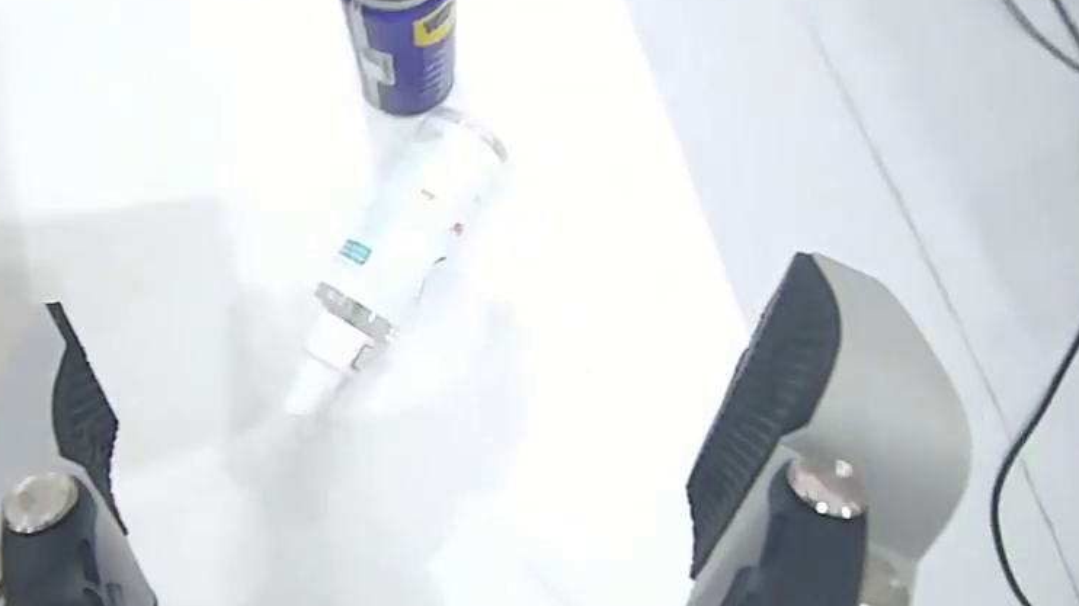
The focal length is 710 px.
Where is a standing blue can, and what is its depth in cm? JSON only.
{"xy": [399, 10], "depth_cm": 23.9}
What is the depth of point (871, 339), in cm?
8.3
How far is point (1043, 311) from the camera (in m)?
0.878
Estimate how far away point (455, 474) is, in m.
0.292
